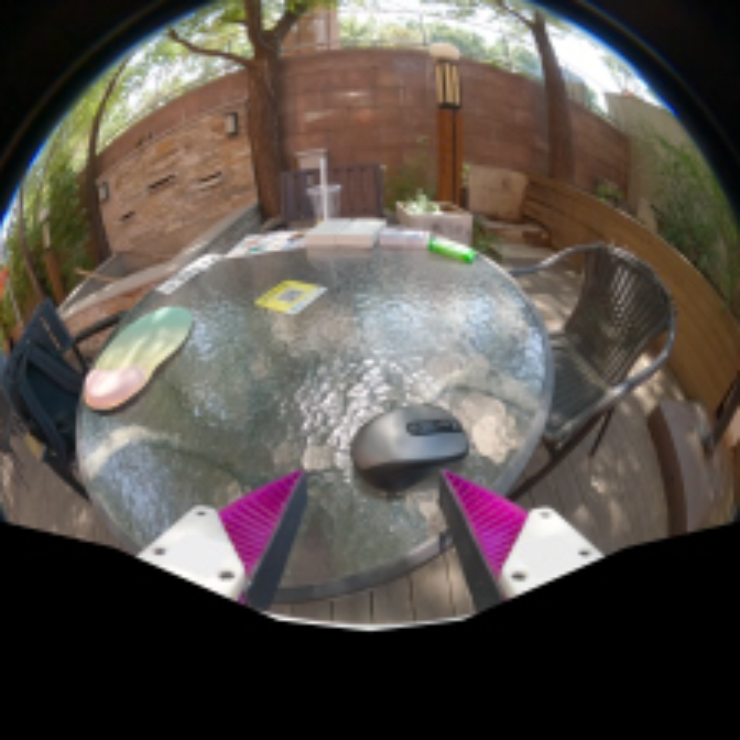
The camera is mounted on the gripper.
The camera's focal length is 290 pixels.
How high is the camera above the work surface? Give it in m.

The camera is at 0.214 m.

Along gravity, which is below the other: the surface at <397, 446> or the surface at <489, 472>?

It's the surface at <489, 472>.

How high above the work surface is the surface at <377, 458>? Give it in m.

Its height is 0.022 m.

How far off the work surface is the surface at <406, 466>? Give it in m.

Its height is 0.020 m.

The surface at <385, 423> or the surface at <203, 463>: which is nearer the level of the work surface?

The surface at <203, 463> is lower.

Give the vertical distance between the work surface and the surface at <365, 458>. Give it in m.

Its height is 0.019 m.

